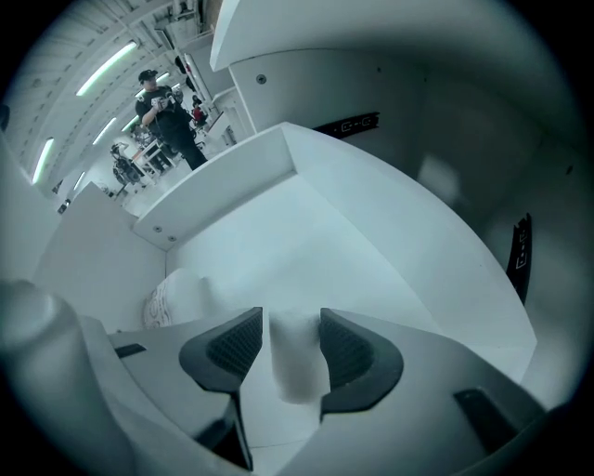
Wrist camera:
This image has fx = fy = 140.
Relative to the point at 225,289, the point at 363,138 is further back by 0.126 m.
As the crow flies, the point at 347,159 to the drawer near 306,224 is 0.089 m.
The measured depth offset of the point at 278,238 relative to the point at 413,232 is 0.086 m.
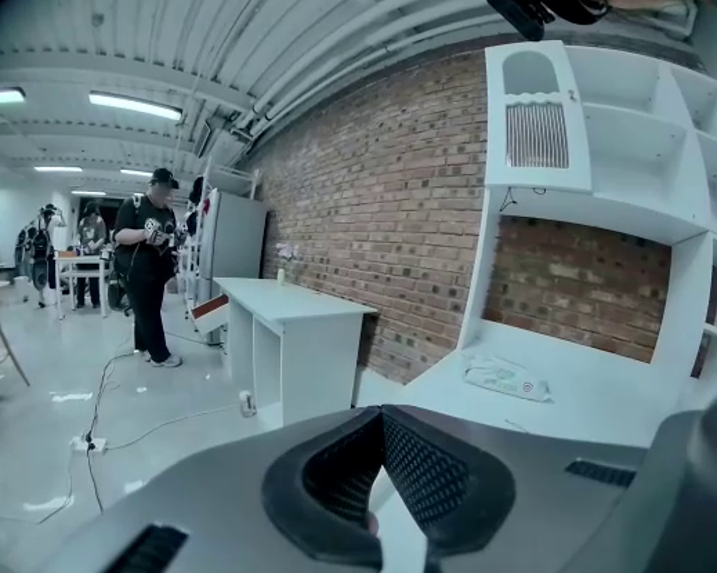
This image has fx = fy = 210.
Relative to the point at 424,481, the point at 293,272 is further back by 1.678 m.
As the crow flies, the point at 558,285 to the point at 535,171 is 0.447 m.
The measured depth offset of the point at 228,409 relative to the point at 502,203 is 0.505 m.
